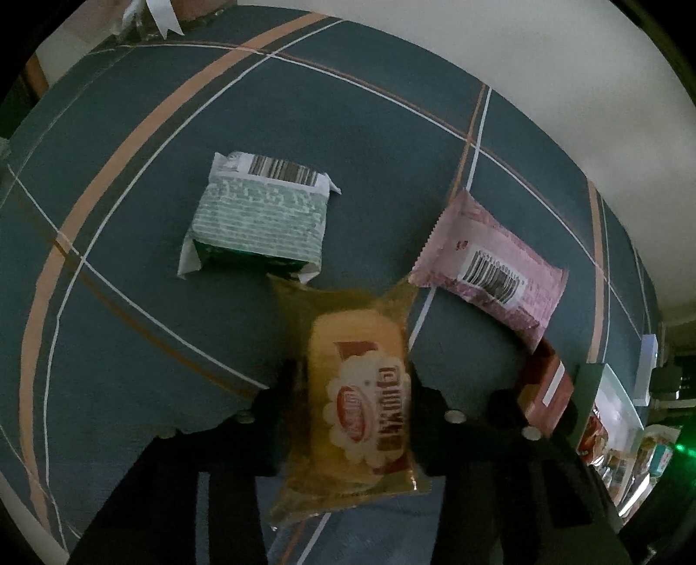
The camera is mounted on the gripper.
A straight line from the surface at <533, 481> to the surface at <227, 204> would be 6 inches long.
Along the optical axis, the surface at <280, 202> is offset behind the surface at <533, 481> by 3 inches.
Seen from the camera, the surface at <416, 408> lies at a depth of 3 inches.
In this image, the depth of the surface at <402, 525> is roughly 5 inches.
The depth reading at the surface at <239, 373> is 5 inches.
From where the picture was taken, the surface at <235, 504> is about 2 inches away.
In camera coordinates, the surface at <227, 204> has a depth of 4 inches.
